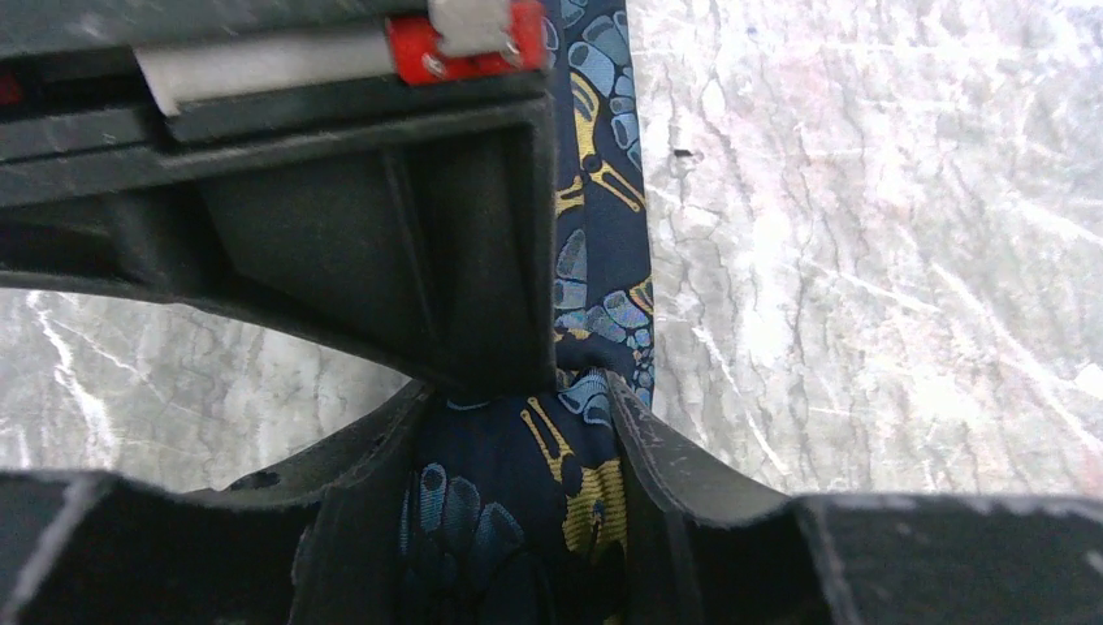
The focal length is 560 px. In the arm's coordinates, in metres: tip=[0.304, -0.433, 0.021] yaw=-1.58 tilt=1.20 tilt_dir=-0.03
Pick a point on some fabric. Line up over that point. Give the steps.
Fabric: pixel (515, 546)
Spot straight below the gripper: (527, 381)
Offset right in the image ≈ -0.002 m
Offset up in the image ≈ -0.038 m
Image right, in the arm's axes = (cos(yaw), sin(yaw)) = (cos(-1.58), sin(-1.58)) = (-0.009, -1.000)
Image up, in the arm's axes = (-sin(yaw), cos(yaw)) = (1.000, -0.009)
Move = offset right × image right + offset up × image up = -0.002 × (-0.009, -1.000) + (-0.038) × (1.000, -0.009) = (-0.038, 0.002) m
New position = tip + move = (0.304, -0.433) + (-0.038, 0.002) = (0.266, -0.431) m
Distance to move = √((-0.038)² + 0.002²) = 0.038 m
Lined up before moving (within 0.02 m)? 0.038 ≥ 0.02, so no
